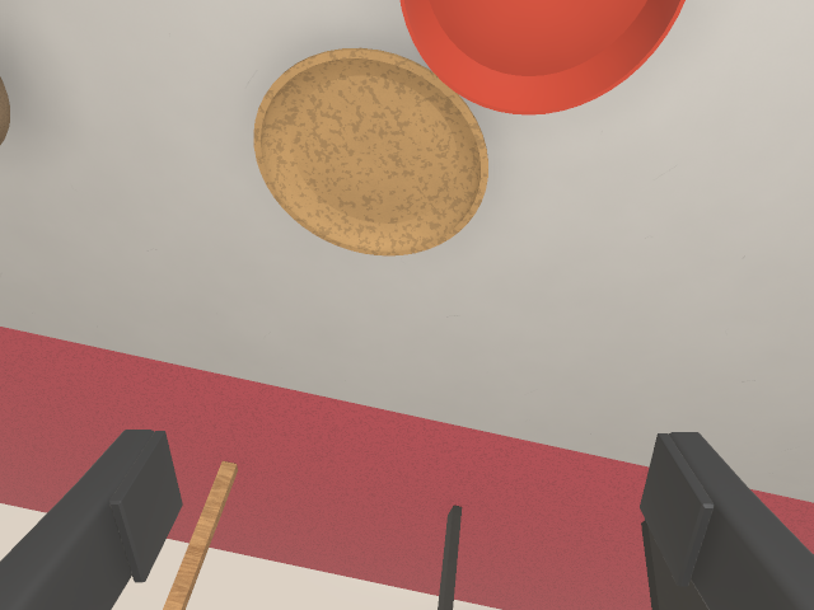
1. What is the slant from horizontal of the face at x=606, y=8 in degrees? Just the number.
0
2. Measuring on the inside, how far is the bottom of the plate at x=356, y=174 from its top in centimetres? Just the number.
1.1
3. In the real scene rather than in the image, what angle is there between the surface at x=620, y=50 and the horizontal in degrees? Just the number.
75
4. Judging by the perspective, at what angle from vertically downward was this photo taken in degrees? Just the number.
49
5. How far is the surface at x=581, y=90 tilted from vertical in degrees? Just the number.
9
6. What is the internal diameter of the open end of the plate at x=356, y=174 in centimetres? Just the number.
12.4
